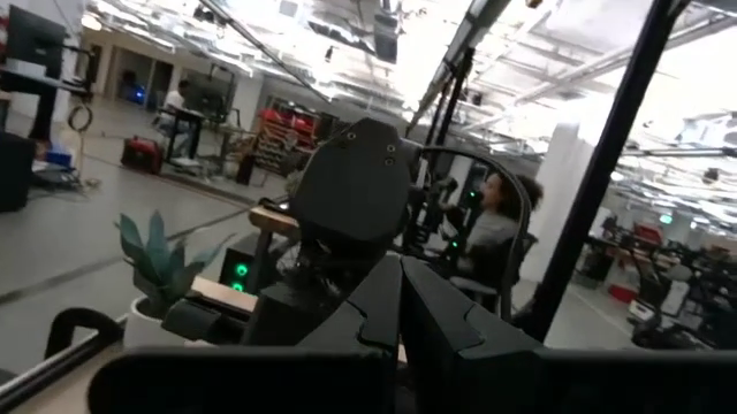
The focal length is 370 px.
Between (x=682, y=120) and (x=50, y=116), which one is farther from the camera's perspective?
(x=682, y=120)

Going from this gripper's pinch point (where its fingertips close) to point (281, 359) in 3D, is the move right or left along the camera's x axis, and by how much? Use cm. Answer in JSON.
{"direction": "left", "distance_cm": 1.8}

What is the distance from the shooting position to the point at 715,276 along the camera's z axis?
4.116 metres

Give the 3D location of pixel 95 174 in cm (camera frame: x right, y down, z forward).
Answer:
(-337.7, -44.3, 451.6)

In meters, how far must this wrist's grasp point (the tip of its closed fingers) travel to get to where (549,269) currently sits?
0.701

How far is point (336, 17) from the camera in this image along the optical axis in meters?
4.965

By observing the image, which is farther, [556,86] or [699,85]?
[556,86]

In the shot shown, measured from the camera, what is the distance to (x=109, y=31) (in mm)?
5104

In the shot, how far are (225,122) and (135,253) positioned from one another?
5439mm

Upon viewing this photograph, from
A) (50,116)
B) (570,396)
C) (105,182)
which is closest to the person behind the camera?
(570,396)

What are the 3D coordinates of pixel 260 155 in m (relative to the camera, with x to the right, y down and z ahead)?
(-1.663, -0.824, 5.625)

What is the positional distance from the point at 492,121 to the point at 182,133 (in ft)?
14.889

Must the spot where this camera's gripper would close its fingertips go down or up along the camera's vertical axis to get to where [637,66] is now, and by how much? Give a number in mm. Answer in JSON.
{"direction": "up", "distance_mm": 271}

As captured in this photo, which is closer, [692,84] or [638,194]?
[692,84]

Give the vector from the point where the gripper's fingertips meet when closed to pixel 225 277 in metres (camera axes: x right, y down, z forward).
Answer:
(-0.884, 0.385, 2.118)

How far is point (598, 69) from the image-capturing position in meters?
4.095

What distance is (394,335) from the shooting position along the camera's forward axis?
0.062 metres

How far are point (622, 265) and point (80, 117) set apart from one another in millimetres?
7211

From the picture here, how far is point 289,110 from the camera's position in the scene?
5565 millimetres

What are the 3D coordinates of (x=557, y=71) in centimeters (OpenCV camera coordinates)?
(231.8, -171.9, 458.7)

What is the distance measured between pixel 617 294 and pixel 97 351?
6015 mm

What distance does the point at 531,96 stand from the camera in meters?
5.106

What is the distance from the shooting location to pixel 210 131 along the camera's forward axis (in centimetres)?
550.8

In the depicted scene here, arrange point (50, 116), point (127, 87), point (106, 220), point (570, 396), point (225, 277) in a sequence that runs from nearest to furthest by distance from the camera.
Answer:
1. point (570, 396)
2. point (225, 277)
3. point (106, 220)
4. point (50, 116)
5. point (127, 87)

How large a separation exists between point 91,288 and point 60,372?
217.3 centimetres

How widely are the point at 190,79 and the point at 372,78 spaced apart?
261.0 centimetres

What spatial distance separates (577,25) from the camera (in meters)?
3.659
